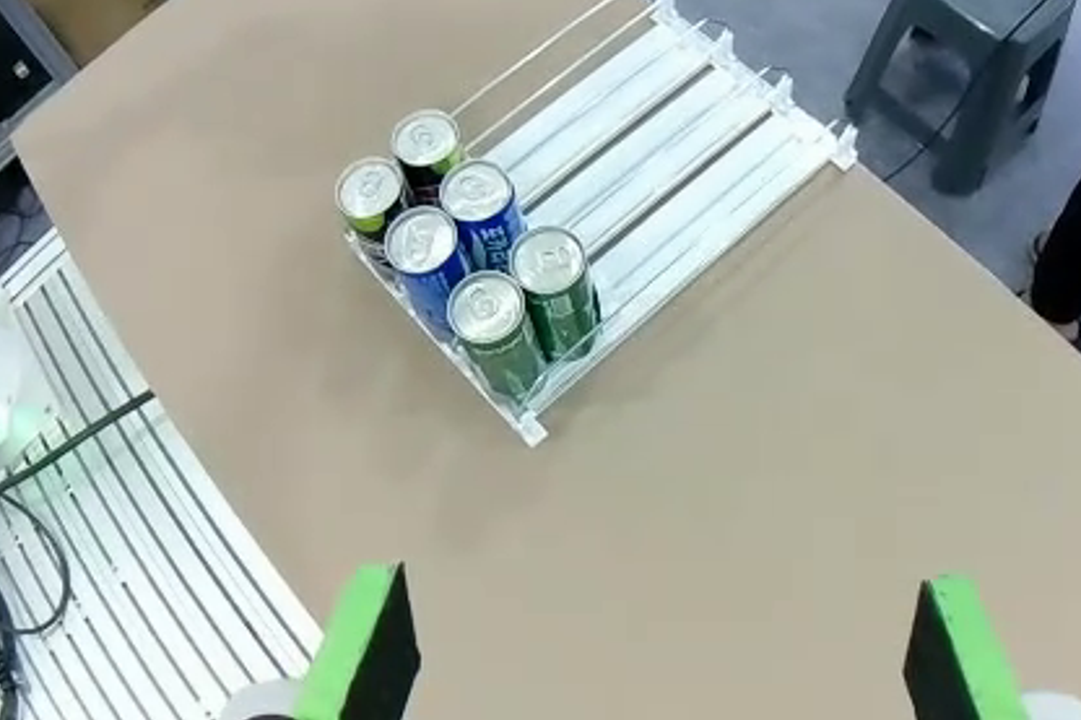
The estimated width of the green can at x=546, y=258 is 0.044 metres.
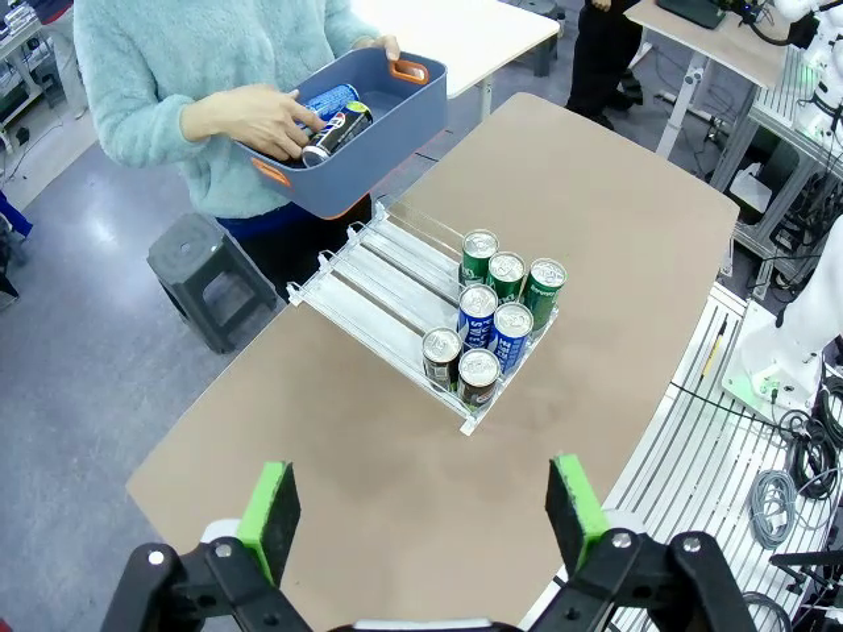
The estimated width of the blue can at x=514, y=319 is 0.046 metres.
